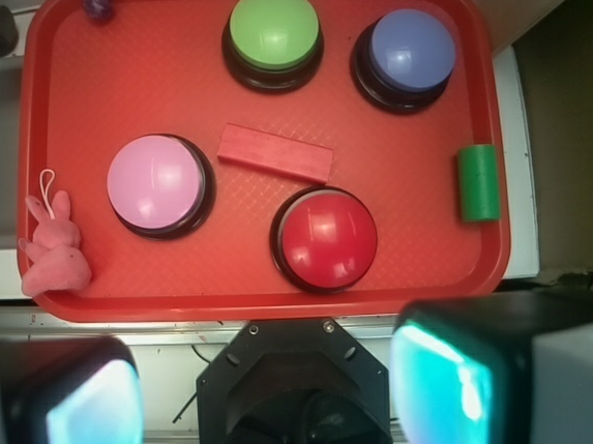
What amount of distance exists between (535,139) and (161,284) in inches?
13.79

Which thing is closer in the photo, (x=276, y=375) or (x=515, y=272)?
(x=276, y=375)

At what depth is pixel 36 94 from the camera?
26.5 cm

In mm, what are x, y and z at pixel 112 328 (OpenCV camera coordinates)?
(-151, 88, 264)

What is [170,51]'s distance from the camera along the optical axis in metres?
0.288

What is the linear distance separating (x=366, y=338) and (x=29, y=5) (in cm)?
43.7

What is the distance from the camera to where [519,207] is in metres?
0.307

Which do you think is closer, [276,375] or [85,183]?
[276,375]

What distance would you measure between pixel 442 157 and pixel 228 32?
20.7 cm

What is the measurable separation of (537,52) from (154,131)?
0.340 metres

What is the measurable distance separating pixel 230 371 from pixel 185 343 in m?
0.044

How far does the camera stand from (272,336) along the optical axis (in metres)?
0.268

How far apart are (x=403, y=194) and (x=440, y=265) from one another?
0.224ft

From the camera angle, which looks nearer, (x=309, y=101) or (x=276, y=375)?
(x=276, y=375)

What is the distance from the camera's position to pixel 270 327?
269 mm

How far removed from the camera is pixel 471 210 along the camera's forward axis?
285 millimetres

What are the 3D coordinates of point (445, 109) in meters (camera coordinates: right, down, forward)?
(0.131, -0.099, 0.307)

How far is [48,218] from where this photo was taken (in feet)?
0.816

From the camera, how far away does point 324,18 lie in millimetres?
303

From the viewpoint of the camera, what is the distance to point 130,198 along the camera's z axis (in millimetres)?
241

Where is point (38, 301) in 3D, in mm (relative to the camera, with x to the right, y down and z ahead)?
(-204, 63, 245)
